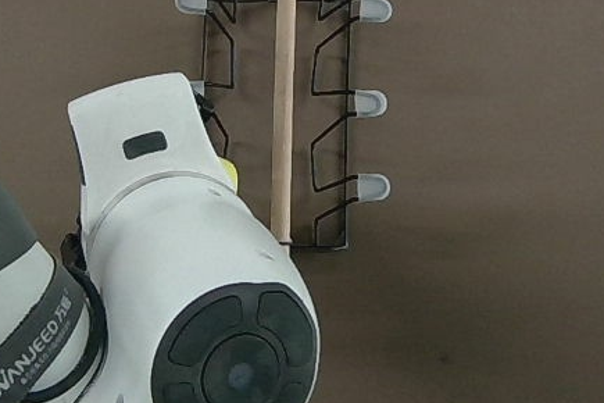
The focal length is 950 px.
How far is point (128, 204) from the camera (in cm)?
45.9
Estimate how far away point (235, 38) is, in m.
0.863
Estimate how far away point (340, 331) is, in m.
0.839
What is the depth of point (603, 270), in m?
0.841
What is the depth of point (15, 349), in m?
0.372
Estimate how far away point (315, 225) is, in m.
0.844
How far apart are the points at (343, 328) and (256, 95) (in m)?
0.221
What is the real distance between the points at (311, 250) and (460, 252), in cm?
13.3
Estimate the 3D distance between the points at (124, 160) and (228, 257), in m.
0.125
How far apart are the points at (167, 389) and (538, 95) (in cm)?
59.0
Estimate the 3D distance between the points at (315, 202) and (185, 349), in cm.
50.0
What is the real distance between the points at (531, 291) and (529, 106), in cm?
16.5
